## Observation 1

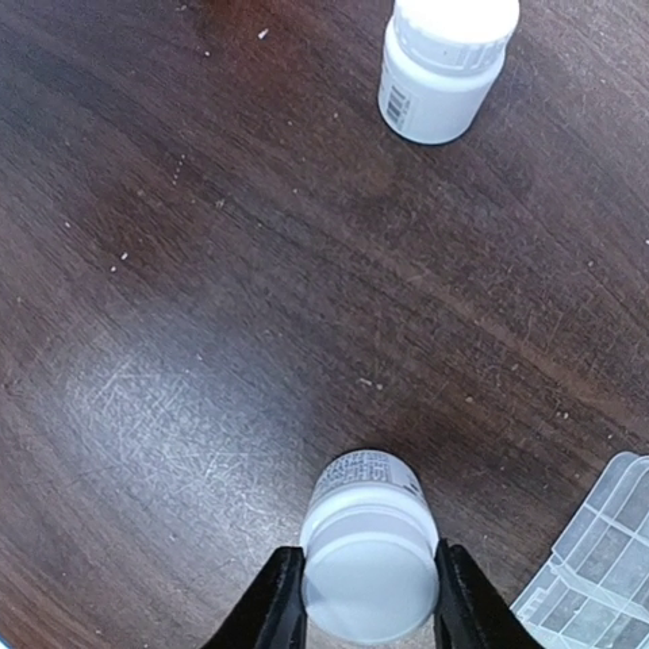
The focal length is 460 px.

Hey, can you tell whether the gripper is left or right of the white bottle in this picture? left
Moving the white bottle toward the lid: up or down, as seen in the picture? down
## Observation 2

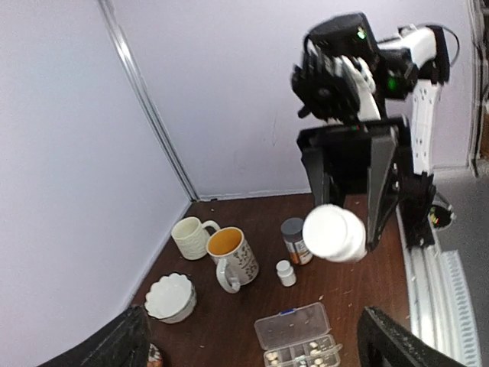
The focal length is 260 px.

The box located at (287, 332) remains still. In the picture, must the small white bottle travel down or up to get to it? down
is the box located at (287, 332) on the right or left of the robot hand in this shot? right
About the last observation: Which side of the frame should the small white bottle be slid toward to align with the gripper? left
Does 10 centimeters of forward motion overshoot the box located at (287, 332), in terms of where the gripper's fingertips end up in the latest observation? nope
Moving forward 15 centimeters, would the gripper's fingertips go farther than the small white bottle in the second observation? nope
